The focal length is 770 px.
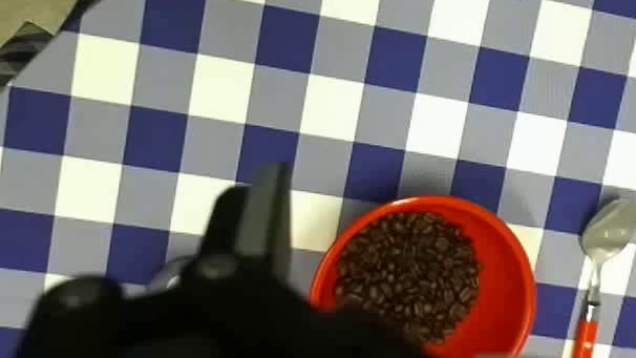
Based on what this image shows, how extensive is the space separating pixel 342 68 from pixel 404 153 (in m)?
0.08

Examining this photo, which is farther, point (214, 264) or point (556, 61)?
point (556, 61)

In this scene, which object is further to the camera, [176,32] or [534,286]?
[534,286]

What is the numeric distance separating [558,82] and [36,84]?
0.38 m

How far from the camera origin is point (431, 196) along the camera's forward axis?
530 mm

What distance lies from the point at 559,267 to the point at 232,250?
52.5cm

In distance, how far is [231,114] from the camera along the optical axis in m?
0.55

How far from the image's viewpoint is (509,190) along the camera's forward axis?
58.5cm

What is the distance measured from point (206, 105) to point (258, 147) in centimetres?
4.8

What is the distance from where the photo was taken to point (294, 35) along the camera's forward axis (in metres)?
0.54

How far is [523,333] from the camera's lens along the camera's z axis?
1.834 feet

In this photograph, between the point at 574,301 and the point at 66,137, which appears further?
the point at 574,301

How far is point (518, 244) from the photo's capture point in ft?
1.77

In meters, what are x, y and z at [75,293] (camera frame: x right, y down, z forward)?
(-0.033, 0.015, 0.107)

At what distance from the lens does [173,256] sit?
0.57 metres

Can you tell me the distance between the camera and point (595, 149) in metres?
0.58

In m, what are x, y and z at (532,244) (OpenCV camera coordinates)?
(0.167, 0.050, 0.598)

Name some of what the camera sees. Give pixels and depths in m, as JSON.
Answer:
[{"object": "red handle", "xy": [589, 328], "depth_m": 0.615}]
